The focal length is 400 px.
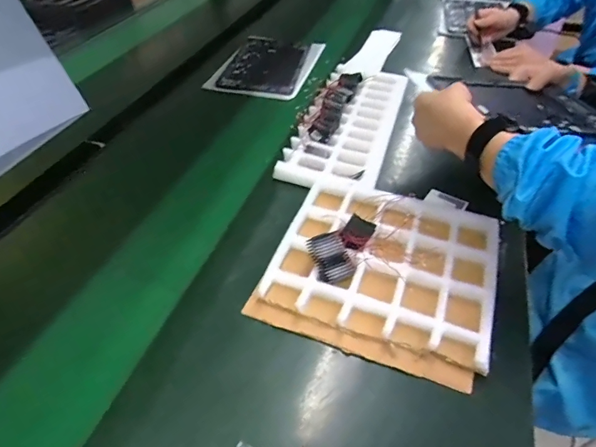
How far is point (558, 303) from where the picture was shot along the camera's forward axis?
0.603 m

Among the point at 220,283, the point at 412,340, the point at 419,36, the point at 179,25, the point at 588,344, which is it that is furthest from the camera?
the point at 419,36

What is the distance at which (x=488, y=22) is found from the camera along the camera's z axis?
957 millimetres

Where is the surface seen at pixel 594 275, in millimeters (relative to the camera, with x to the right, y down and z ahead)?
(269, 48, 365)

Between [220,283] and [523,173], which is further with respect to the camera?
[220,283]

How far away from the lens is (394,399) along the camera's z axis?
410mm

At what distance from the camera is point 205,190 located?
68.8 centimetres

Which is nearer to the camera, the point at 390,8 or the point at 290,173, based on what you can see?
the point at 290,173

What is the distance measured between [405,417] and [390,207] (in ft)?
0.870

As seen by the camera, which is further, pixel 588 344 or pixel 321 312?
pixel 588 344

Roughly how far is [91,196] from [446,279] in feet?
1.911

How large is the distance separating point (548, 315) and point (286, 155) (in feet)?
1.567

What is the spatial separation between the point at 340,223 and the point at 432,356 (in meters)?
0.194

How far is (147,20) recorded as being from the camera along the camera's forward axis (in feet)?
4.517

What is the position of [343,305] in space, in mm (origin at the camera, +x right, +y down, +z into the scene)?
(51, 92, 453)

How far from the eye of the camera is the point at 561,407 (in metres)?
0.636

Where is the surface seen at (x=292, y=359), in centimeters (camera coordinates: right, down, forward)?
(-0.6, 16.0, 47.2)

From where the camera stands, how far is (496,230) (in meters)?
0.515

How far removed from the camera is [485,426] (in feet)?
1.281

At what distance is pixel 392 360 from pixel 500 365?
115mm

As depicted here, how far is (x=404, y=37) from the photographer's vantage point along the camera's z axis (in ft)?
4.453

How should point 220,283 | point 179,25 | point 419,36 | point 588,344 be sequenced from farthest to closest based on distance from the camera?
1. point 419,36
2. point 179,25
3. point 588,344
4. point 220,283

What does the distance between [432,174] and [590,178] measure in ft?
1.135
